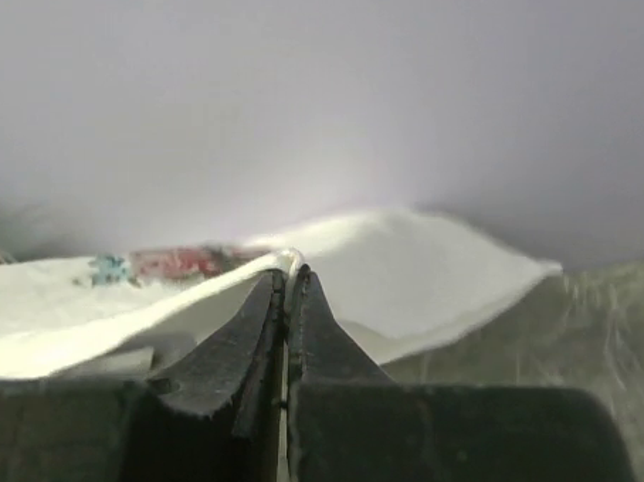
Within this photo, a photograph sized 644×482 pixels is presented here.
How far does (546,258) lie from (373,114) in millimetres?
303

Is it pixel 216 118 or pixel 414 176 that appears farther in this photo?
pixel 414 176

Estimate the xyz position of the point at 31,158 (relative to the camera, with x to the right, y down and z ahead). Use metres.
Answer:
(-0.341, -0.097, 0.641)

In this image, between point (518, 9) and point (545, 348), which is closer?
point (518, 9)

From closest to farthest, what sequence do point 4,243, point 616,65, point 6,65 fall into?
point 616,65 < point 6,65 < point 4,243

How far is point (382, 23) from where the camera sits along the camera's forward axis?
490 mm

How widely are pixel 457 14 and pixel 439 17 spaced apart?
1.6cm

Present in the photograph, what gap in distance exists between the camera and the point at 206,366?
0.085 meters

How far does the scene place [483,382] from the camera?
664 mm

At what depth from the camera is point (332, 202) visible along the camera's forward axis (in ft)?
2.144

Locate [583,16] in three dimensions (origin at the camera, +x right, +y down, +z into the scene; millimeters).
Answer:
(225, -193, 472)

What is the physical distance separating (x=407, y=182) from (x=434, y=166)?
0.117 ft

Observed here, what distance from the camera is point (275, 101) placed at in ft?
1.829

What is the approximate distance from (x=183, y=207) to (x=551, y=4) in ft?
1.485

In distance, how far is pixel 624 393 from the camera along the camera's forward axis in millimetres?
592

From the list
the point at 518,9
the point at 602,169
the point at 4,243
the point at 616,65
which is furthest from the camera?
the point at 4,243

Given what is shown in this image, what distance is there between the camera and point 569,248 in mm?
680

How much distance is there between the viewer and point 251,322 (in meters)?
0.105

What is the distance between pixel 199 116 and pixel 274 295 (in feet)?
1.619

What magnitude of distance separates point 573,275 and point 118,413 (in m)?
0.749

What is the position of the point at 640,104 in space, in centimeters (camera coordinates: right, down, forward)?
(30.4, -13.1, 52.8)

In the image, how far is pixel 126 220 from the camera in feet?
2.314

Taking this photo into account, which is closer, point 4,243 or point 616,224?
point 616,224
